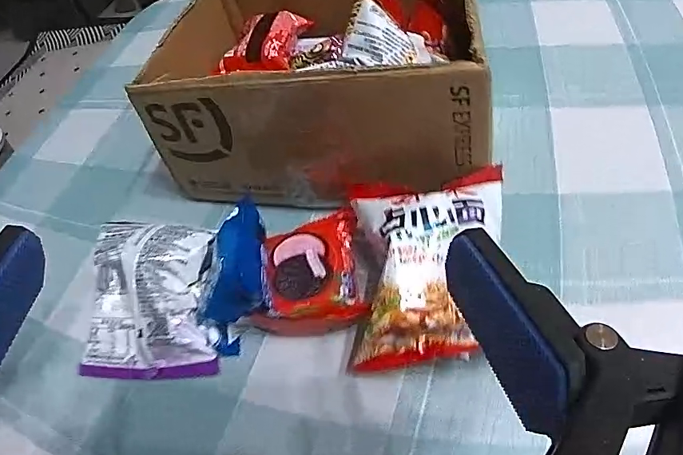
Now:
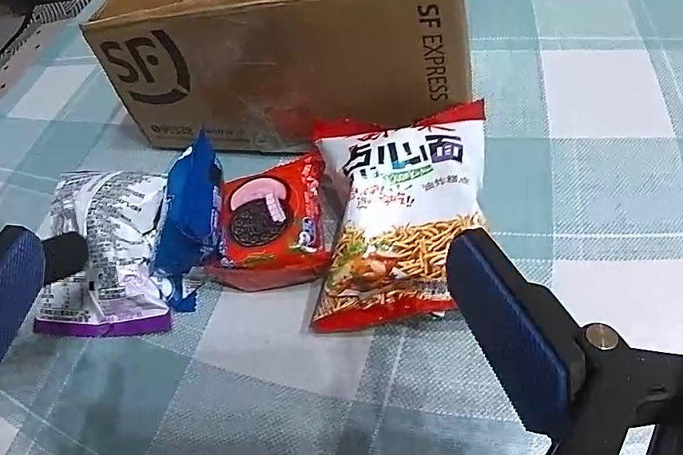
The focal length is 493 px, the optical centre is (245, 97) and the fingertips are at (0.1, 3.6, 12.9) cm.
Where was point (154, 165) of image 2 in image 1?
[195, 219]
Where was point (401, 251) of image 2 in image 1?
[432, 304]
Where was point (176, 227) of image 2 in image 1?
[230, 284]
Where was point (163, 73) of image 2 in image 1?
[207, 135]
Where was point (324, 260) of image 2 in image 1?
[361, 310]
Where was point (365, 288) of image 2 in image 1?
[400, 336]
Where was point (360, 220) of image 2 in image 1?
[396, 277]
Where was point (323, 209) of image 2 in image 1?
[356, 261]
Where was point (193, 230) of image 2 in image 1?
[247, 287]
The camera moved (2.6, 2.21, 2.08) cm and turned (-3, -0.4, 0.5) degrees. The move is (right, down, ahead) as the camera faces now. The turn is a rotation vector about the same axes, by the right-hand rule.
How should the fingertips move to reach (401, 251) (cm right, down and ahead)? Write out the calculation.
Same point in image 1: (432, 304)
Lens distortion: too large to triangulate
Depth by eye: about 18.7 cm
Right of the camera: about 6.4 cm
Down from the camera: about 6.3 cm
Offset = (right, down, depth) - fingertips = (6.4, 6.3, 18.7) - (0.1, 3.6, 12.9) = (6.3, 2.7, 5.8) cm
If I closed now, would that point be between the fingertips? no
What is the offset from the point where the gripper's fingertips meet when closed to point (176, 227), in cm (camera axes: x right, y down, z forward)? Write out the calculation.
Same point in image 1: (230, 284)
Lens distortion: small
Without the rotation = (230, 284) rotated by (3, 0.4, -0.5) degrees = (235, 255)
Shift in x = 235 - 176 = 59 px
Pixels from centre = 235 - 245 = -10 px
Depth = (focal length * move right - pixels from centre * move ahead) / shift = (493 * 2.6 - (-10) * 2.08) / 59 = (1281.8 - (-20.8)) / 59 = 1302.6 / 59 = 22.1 cm
Right of the camera: about -3.2 cm
Down from the camera: about 6.0 cm
Offset = (right, down, depth) - fingertips = (-3.2, 6.0, 22.1) - (0.1, 3.6, 12.9) = (-3.3, 2.4, 9.2) cm
If I closed now, would that point be between the fingertips? no
